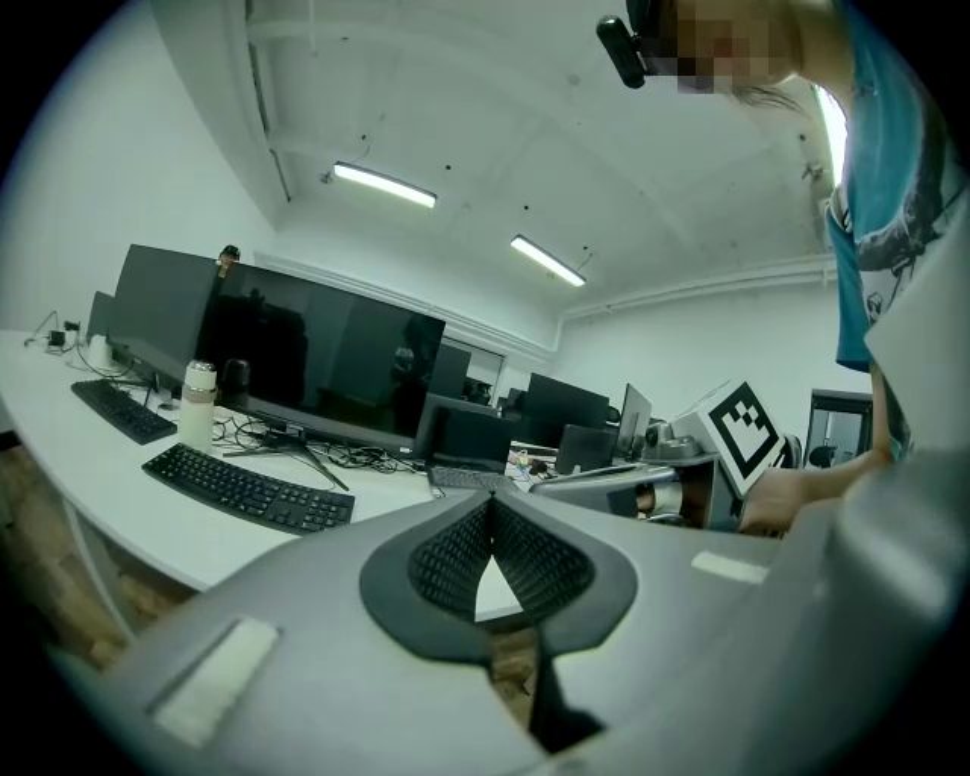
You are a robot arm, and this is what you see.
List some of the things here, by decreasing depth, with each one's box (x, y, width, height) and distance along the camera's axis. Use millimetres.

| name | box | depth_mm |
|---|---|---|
| black computer monitor | [517, 374, 92, 75] | 1182 |
| black laptop | [555, 424, 62, 52] | 1080 |
| black computer monitor | [429, 344, 42, 55] | 984 |
| black computer monitor | [615, 383, 37, 75] | 898 |
| black laptop | [427, 408, 90, 83] | 804 |
| black keyboard | [429, 467, 88, 24] | 680 |
| black computer monitor | [200, 265, 244, 187] | 477 |

